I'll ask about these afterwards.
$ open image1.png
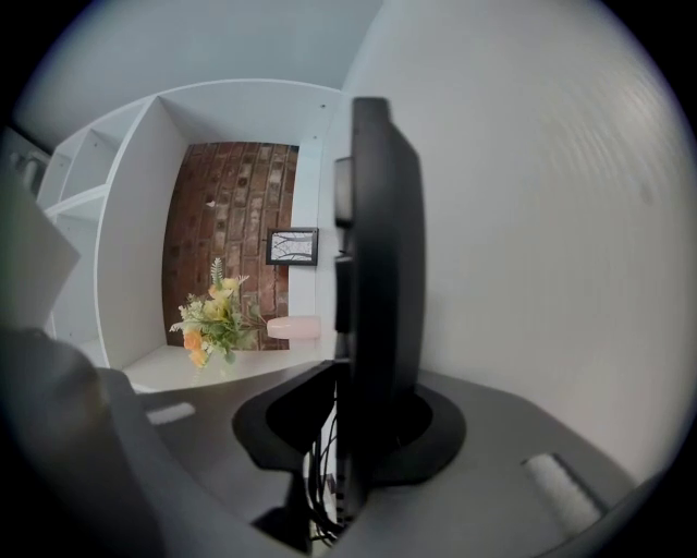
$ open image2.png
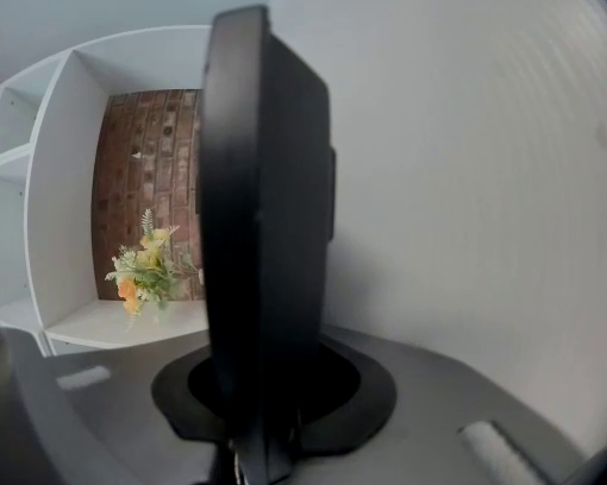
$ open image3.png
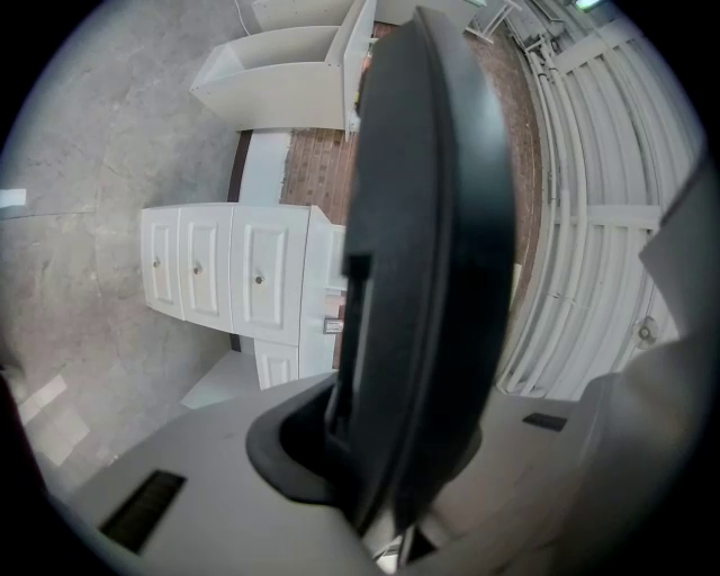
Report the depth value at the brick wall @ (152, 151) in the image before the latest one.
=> The depth is 43.4 centimeters.
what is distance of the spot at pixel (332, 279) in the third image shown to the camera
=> Approximately 88.0 centimeters.
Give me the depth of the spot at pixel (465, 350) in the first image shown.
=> That's 7.0 centimeters.
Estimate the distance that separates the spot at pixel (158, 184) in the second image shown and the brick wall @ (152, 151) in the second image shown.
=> Somewhere around 12.3 centimeters.
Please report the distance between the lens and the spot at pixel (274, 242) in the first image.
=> Looks like 44.4 centimeters.
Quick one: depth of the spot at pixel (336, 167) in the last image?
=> It's about 89.8 centimeters away.
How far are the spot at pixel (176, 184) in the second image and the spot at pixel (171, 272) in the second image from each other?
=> 35.8 centimeters
